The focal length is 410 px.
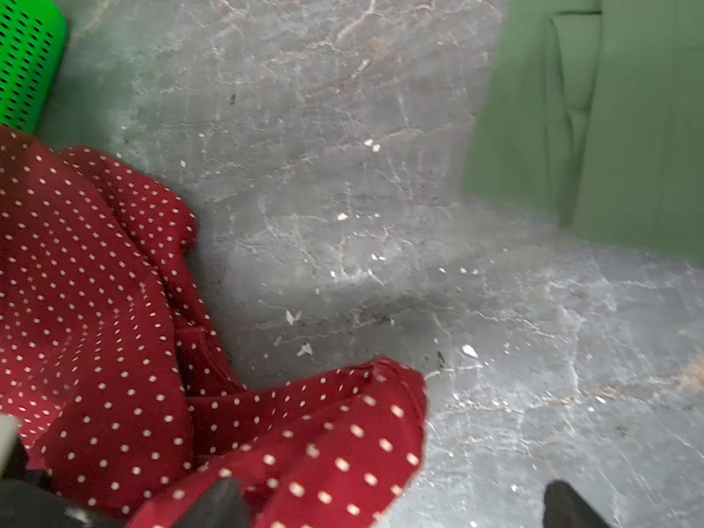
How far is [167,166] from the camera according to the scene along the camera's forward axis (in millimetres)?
357

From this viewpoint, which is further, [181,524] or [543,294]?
[543,294]

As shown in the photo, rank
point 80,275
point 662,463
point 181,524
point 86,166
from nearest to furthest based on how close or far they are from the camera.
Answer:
point 181,524 → point 662,463 → point 80,275 → point 86,166

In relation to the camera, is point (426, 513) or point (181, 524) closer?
point (181, 524)

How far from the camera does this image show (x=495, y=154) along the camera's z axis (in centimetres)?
25.1

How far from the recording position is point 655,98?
0.206 m

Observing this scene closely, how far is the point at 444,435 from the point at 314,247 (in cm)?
14.4

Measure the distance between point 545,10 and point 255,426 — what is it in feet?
1.008

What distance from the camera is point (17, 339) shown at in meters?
0.270

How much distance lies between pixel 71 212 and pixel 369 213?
19.2 centimetres

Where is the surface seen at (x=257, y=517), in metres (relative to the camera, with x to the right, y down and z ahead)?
(-0.036, 0.093, 0.165)

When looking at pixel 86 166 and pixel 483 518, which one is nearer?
pixel 483 518

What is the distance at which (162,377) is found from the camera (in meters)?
0.240

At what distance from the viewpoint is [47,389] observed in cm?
25.3

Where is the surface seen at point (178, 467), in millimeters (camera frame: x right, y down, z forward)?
(-83, 94, 212)

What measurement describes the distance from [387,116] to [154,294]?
0.630ft

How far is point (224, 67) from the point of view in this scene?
0.353 meters

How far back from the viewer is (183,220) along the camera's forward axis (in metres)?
0.322

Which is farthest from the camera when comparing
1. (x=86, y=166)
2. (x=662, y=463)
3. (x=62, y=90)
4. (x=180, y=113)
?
(x=62, y=90)

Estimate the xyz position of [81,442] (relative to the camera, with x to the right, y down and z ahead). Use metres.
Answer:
(-0.129, 0.081, 0.214)

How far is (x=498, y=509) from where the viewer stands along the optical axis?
22.2 cm

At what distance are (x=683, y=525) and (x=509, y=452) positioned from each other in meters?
0.089

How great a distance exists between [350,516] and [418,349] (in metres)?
0.107
